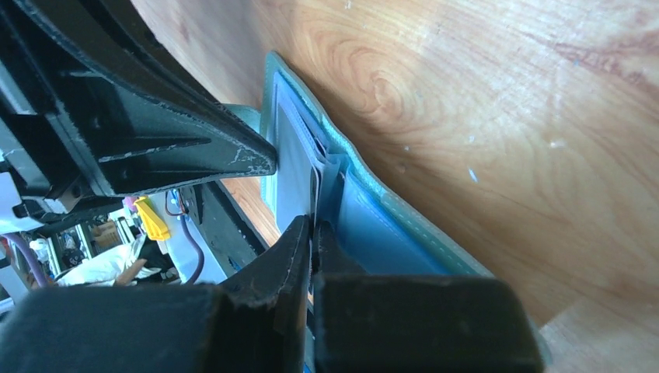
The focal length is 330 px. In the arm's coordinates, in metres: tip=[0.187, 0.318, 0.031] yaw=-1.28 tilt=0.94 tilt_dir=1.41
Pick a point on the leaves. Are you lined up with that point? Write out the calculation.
Leaves: pixel (315, 186)
Spot straight below the gripper: (343, 210)
Error right in the image: about 0.006 m (as if seen from straight overhead; perspective puts the point's pixel left of the landing spot)
Error up in the image: about 0.023 m
Image right, in the arm's axes = (cos(yaw), sin(yaw)) = (cos(-1.28), sin(-1.28)) = (0.287, -0.958)
Image up, in the arm's axes = (-sin(yaw), cos(yaw)) = (0.958, 0.287)
Move = error right * image right + error up * image up = 0.006 * (0.287, -0.958) + 0.023 * (0.958, 0.287) = (0.024, 0.001) m
New position = tip + move = (0.187, 0.318) + (0.024, 0.001) = (0.211, 0.319) m
Distance to move = sqrt(0.024^2 + 0.001^2) = 0.024 m
Lined up (within 0.02 m)? 0.024 >= 0.02, so no
